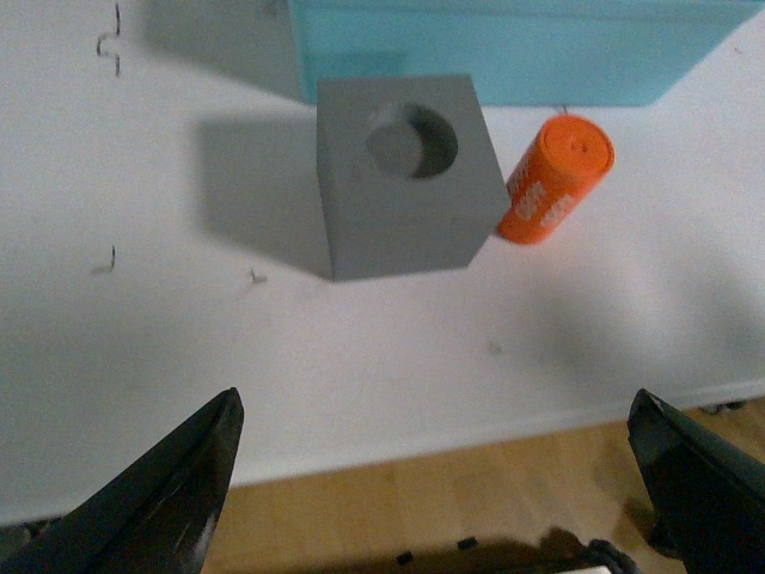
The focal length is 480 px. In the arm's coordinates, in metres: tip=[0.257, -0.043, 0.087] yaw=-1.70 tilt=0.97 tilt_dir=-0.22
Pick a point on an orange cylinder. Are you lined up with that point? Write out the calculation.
Orange cylinder: at (569, 156)
Where the gripper would land if lowered vertically: (348, 470)
Offset right in the image ≈ 0.106 m
Offset up in the image ≈ 0.159 m
Image right, in the arm's axes = (cos(yaw), sin(yaw)) = (cos(-1.70), sin(-1.70)) = (-0.129, -0.992)
Image up, in the arm's axes = (-sin(yaw), cos(yaw)) = (0.992, -0.129)
Move = offset right × image right + offset up × image up = 0.106 × (-0.129, -0.992) + 0.159 × (0.992, -0.129) = (0.144, -0.126) m
New position = tip + move = (0.257, -0.043) + (0.144, -0.126) = (0.401, -0.169) m
Distance to move = √(0.144² + (-0.126)²) = 0.191 m
Lined up (within 0.02 m)? 0.191 ≥ 0.02, so no
